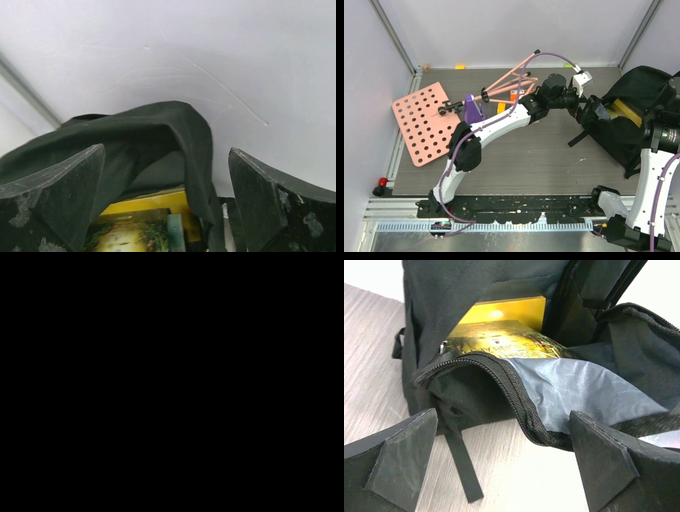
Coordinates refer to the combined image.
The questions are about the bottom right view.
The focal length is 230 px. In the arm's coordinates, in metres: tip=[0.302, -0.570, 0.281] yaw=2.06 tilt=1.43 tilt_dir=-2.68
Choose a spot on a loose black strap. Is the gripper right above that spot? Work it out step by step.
Loose black strap: at (459, 462)
Where the gripper would land: (501, 414)
Gap right in the picture ≈ -0.018 m
Gap up in the picture ≈ 0.026 m (as if seen from straight overhead; perspective puts the point's pixel below the landing spot)
Picture right, in the arm's axes = (cos(yaw), sin(yaw)) = (cos(2.06), sin(2.06)) = (-0.470, 0.883)
Picture up, in the arm's axes = (-sin(yaw), cos(yaw)) = (-0.883, -0.470)
Move = gap right × picture right + gap up × picture up = -0.018 × (-0.470, 0.883) + 0.026 × (-0.883, -0.470) = (-0.014, -0.028) m
Goal = tip + move = (0.302, -0.570) + (-0.014, -0.028) = (0.288, -0.598) m
Distance to move = √((-0.014)² + (-0.028)²) = 0.031 m
Lined up (within 0.02 m)? 0.031 ≥ 0.02, so no
